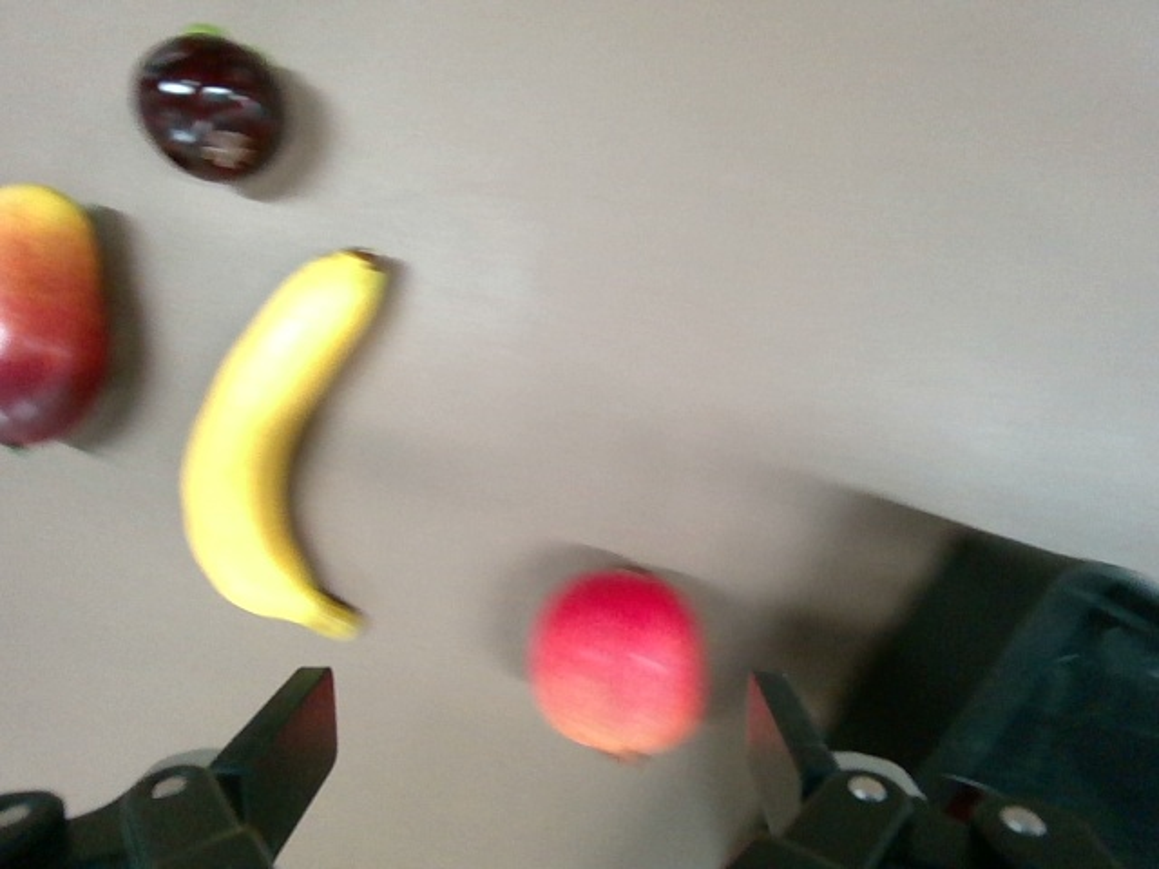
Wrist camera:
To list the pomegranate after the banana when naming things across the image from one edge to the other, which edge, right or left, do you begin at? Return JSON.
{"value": "left"}
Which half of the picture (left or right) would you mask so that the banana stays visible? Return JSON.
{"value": "right"}
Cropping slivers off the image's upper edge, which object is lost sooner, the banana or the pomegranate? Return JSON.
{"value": "the banana"}
